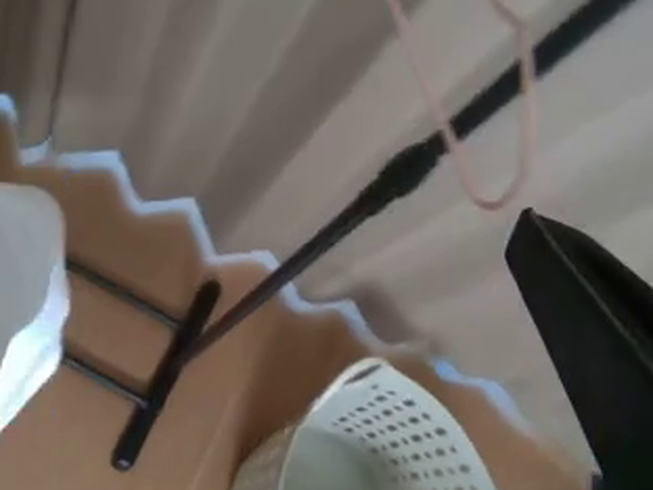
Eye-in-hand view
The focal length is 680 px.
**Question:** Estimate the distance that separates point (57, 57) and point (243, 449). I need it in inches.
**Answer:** Measured in 3D, the distance from point (57, 57) to point (243, 449) is 30.4 inches.

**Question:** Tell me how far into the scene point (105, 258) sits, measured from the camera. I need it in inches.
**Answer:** From where the picture was taken, point (105, 258) is about 51.0 inches away.

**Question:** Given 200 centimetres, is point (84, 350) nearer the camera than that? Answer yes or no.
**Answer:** yes

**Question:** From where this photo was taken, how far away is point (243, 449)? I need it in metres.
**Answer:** From where the picture was taken, point (243, 449) is about 1.277 metres away.

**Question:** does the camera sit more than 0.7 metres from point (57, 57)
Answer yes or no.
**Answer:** yes

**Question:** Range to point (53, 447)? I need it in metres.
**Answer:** Along the camera's viewing axis, point (53, 447) is 1.123 metres out.

